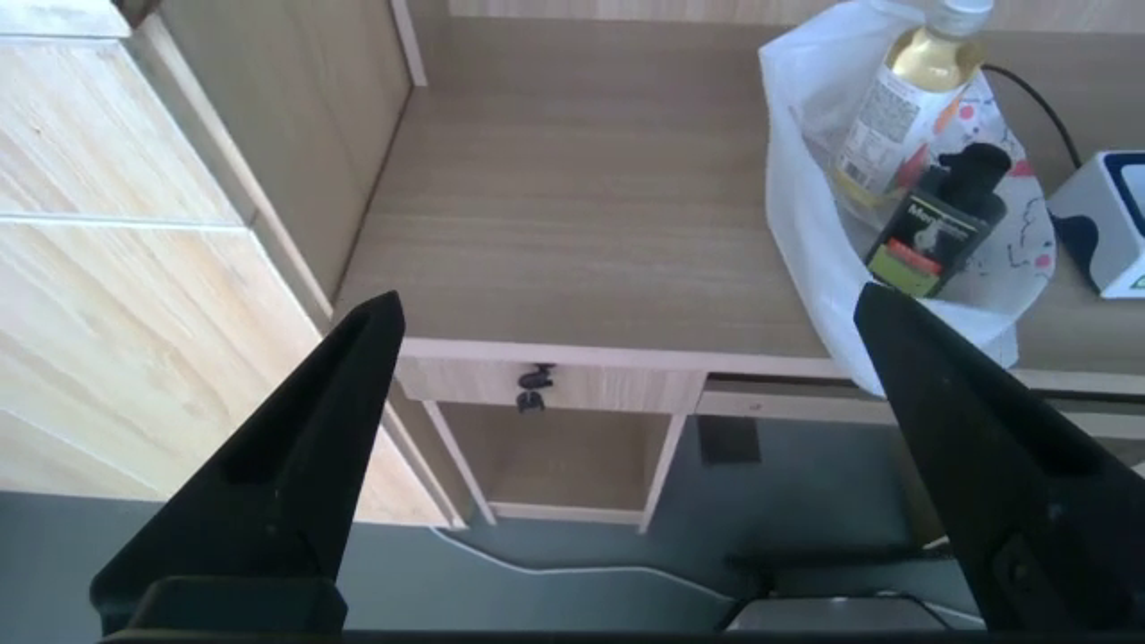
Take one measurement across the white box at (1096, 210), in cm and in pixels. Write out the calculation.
Actual size ≈ 10.7 cm
Endpoints: (1096, 156), (1096, 287)
Apparent size = 287 - 156 = 131 px
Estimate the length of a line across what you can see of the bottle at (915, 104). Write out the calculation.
Actual size ≈ 6.9 cm
Endpoints: (873, 83), (948, 121)
Apparent size = sqrt((948 - 873)^2 + (121 - 83)^2) = 84 px
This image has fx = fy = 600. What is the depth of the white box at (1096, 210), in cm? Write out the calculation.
Depth = focal length * actual size / apparent size = 600 * 10.7 / 131 = 49.0 cm
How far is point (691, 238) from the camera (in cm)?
52.9
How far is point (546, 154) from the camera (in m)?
0.590
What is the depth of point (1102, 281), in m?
0.483
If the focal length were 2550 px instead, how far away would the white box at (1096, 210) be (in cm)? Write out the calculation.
Depth = focal length * actual size / apparent size = 2550 * 10.7 / 131 = 208.3 cm
